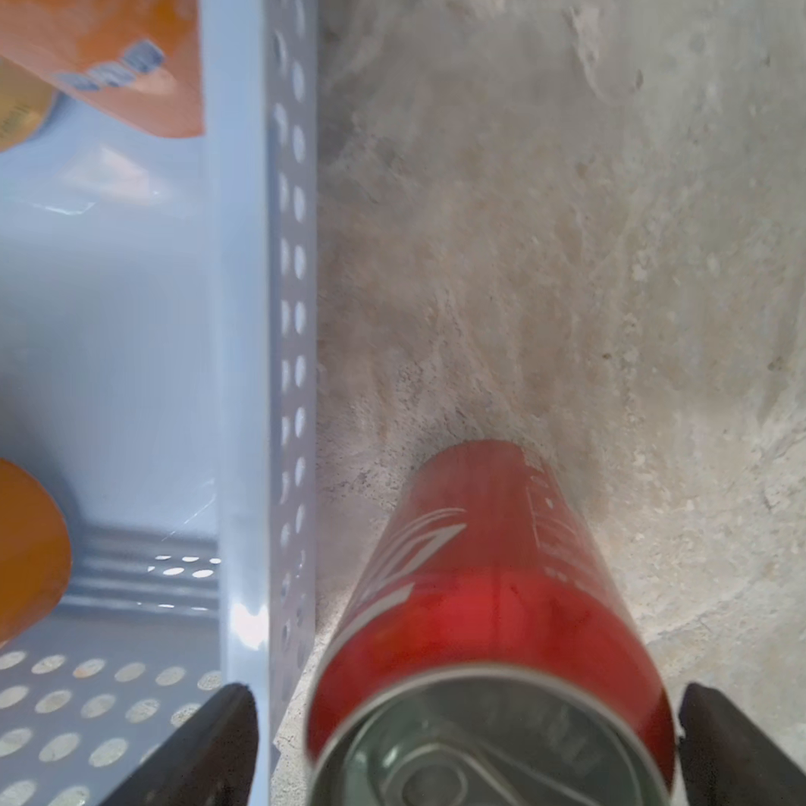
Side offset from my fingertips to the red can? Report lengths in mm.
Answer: 3 millimetres to the right
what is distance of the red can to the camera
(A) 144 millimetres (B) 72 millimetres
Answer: (B) 72 millimetres
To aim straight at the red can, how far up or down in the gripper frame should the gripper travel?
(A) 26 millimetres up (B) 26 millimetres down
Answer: (A) 26 millimetres up
